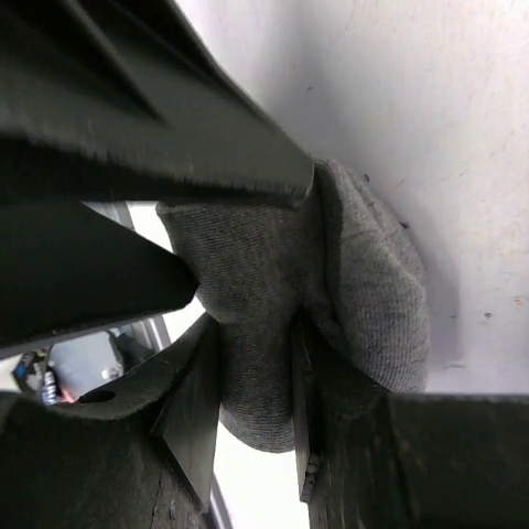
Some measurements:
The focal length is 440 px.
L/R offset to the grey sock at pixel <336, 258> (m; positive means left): -0.02
